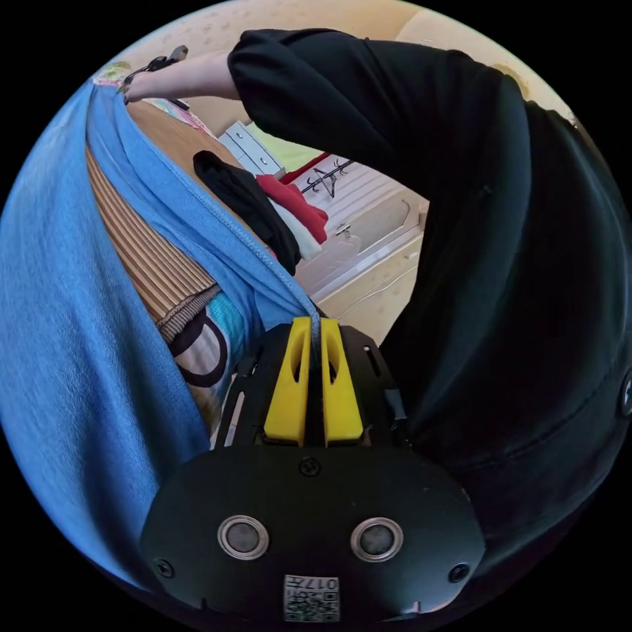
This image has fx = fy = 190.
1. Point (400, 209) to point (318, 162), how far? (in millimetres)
Approx. 1270 mm
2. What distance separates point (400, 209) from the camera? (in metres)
Approx. 2.132 m
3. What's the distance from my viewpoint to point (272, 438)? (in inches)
Approx. 2.3 in
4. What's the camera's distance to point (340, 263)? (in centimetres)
Approx. 254.3 cm
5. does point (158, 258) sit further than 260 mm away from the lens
Nope
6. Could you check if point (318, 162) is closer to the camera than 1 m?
Nope
